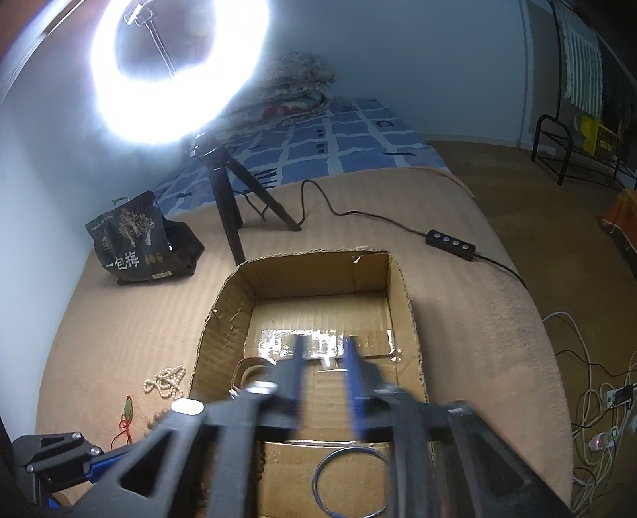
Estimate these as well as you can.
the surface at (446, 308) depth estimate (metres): 0.244
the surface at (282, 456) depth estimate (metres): 0.172
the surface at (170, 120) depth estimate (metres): 0.204
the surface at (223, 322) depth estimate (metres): 0.230
